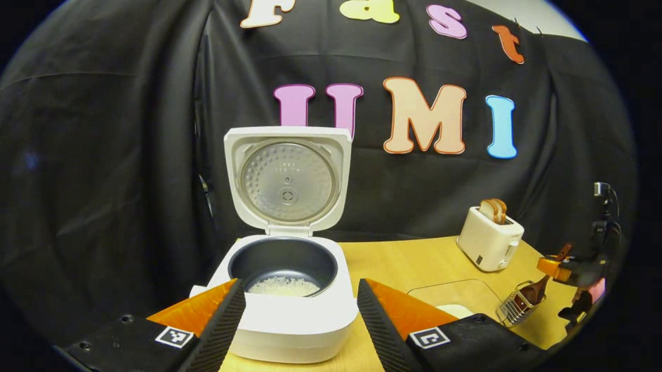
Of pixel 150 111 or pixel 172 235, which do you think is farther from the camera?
pixel 172 235

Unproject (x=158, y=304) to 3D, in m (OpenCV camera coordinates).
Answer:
(-0.523, 0.433, 0.443)

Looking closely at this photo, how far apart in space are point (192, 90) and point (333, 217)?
0.639 metres

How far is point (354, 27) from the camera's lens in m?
0.595

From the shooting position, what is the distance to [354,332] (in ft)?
1.162

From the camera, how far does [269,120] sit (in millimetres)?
720

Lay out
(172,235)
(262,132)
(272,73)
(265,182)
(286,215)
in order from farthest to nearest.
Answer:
(272,73), (172,235), (286,215), (265,182), (262,132)

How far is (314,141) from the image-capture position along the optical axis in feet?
1.205

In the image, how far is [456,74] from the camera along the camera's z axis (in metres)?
0.632

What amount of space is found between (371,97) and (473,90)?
1.383 feet

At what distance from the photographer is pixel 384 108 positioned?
2.229 feet

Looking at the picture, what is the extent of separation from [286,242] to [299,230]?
1.54 inches

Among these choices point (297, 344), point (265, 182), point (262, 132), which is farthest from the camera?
point (265, 182)

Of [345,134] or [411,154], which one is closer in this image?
[345,134]

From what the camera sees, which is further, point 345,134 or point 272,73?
point 272,73

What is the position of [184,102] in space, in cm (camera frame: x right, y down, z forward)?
(-45.4, -30.8, 55.2)

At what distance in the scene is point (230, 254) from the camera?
1.211 ft

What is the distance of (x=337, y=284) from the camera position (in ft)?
1.027

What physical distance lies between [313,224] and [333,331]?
0.276 meters

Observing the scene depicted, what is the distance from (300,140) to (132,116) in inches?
18.14

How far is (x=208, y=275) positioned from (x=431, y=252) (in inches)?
32.37

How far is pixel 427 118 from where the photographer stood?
2.244 feet

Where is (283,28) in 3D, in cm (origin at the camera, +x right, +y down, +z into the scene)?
(-14.8, -65.1, 60.4)
